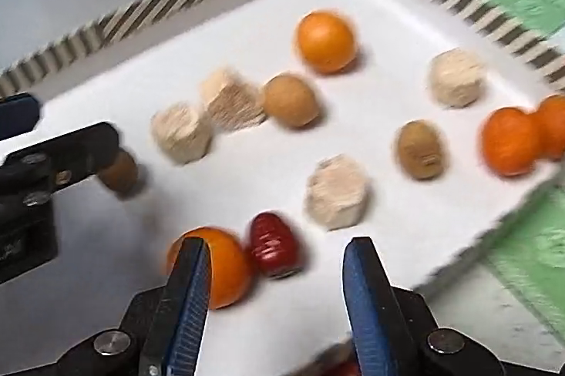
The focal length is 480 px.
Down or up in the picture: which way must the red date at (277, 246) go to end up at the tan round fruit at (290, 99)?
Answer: up
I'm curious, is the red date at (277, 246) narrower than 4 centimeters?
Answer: yes
